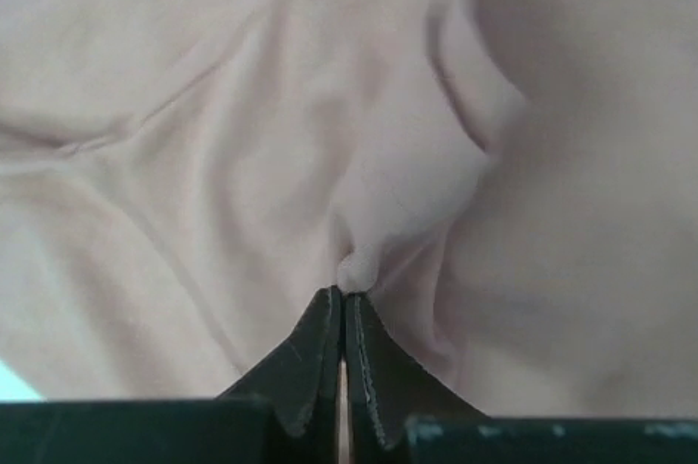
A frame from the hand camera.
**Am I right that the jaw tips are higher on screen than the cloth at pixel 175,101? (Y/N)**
N.

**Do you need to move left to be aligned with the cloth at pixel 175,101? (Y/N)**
Y

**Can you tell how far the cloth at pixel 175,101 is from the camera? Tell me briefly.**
About 0.166 m from the camera.

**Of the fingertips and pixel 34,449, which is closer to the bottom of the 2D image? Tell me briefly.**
Pixel 34,449 is nearer the bottom of the 2D image than the fingertips.

